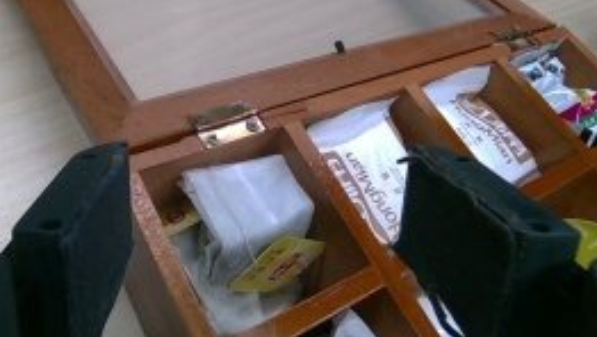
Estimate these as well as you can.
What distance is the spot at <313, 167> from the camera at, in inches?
Around 6.7 in

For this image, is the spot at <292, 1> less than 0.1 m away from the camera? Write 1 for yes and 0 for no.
0

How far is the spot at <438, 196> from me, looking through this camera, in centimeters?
Around 8.0 cm

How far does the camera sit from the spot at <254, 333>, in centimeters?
Around 13.4 cm

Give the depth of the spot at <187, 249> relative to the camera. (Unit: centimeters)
Around 16.2 cm

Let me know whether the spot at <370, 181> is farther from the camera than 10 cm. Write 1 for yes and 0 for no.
1

